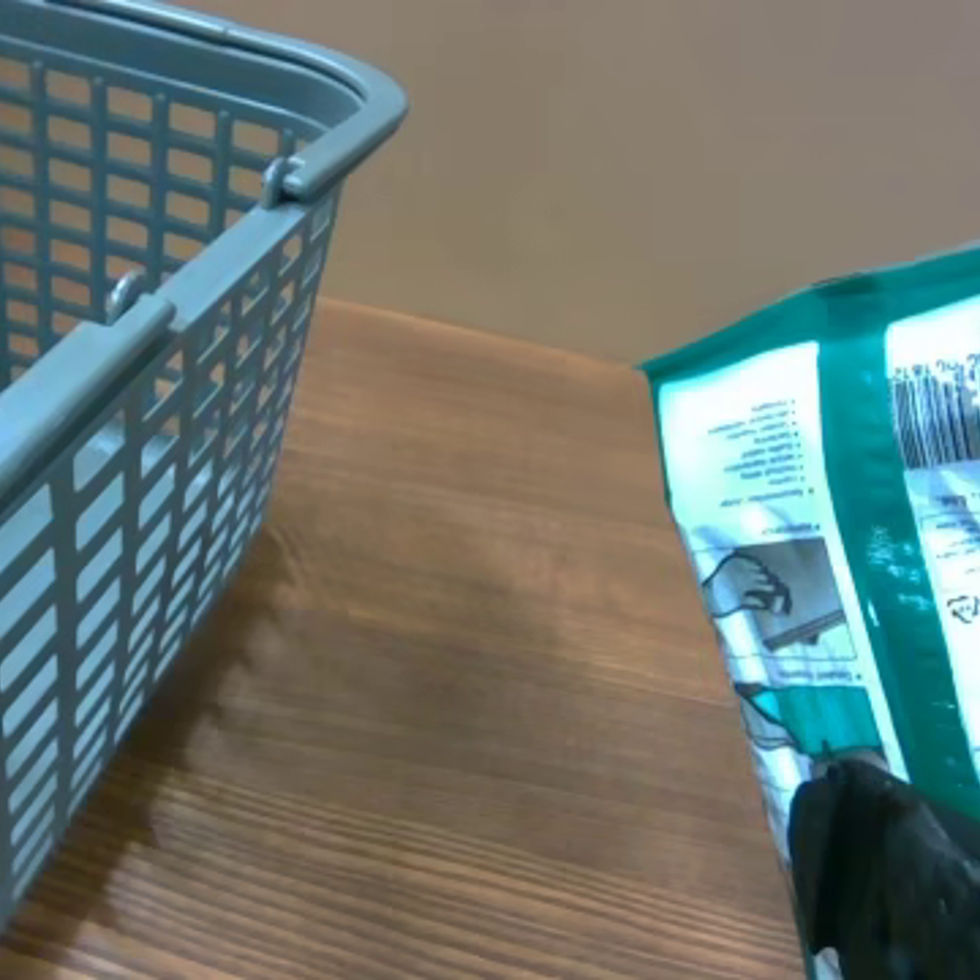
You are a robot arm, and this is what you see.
<question>sideways move needed to align with the wipes pack at (896, 417)?
A) 14.0cm right
B) 14.0cm left</question>
<answer>A)</answer>
<question>Ignoring left-right and up-down, how far ahead of the fingers along the approach axis is the wipes pack at (896, 417)?
A) 22.7cm
B) 15.8cm</question>
<answer>B)</answer>
